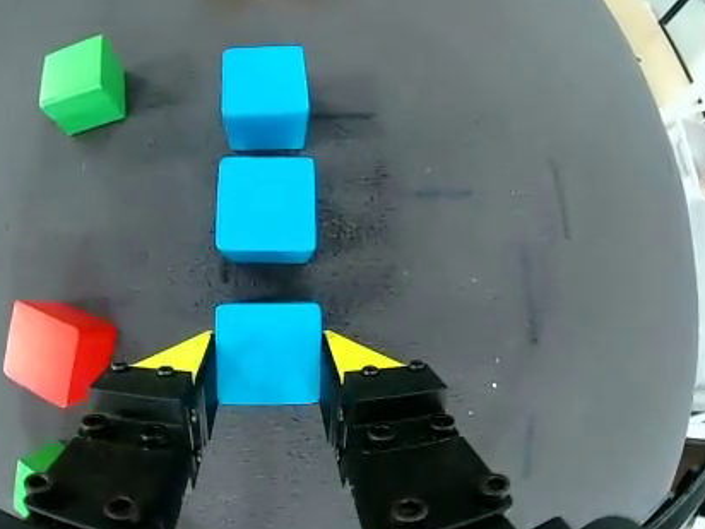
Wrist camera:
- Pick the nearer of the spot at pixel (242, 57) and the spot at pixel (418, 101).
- the spot at pixel (242, 57)
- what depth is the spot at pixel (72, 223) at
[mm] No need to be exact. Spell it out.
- one hundred fifteen millimetres
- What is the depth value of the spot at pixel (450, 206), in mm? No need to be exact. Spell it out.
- one hundred forty-three millimetres
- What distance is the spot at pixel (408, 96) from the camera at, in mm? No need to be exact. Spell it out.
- one hundred forty-six millimetres
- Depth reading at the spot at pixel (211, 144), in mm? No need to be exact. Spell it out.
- one hundred twenty-nine millimetres
